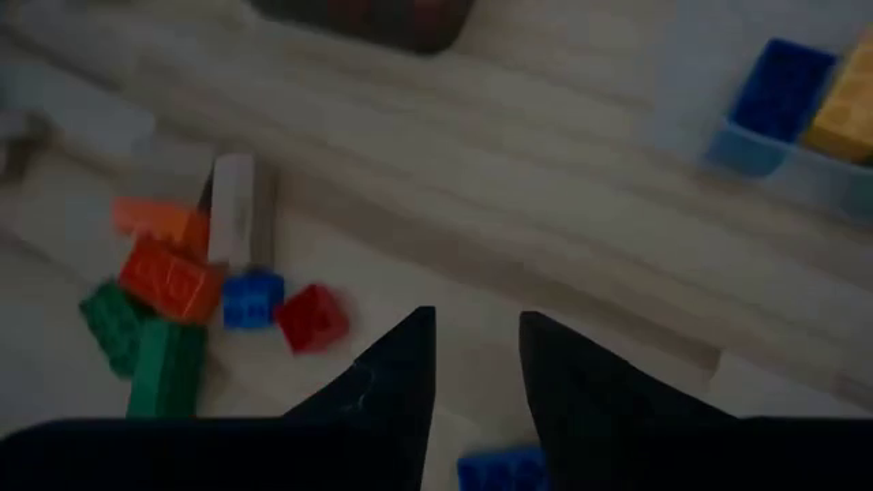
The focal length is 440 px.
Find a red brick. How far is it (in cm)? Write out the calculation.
Location: (315, 317)
Opposite edges: (297, 293), (328, 346)
Size in pixels = √((328 − 297)² + (346 − 293)²) = 61 px
True size ≈ 3.6 cm
Distance = focal length × true size / size in pixels = 440 × 3.6 / 61 = 26.0 cm
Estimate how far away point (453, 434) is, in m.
0.250
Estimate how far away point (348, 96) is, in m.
0.314
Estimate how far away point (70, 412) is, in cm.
30.7
